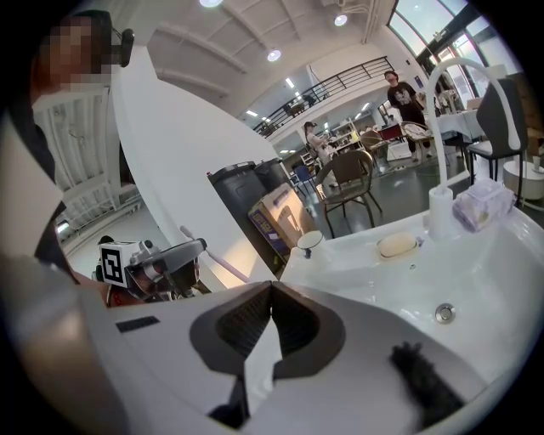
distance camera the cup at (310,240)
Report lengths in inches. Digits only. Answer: 13.2
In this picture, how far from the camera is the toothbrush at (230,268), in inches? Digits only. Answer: 19.4
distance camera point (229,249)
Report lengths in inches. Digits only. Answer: 20.7
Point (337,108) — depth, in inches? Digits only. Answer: 159.1
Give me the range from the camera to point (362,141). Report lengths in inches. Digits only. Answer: 80.9
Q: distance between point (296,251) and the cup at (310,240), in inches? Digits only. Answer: 5.4
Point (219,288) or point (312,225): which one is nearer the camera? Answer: point (219,288)
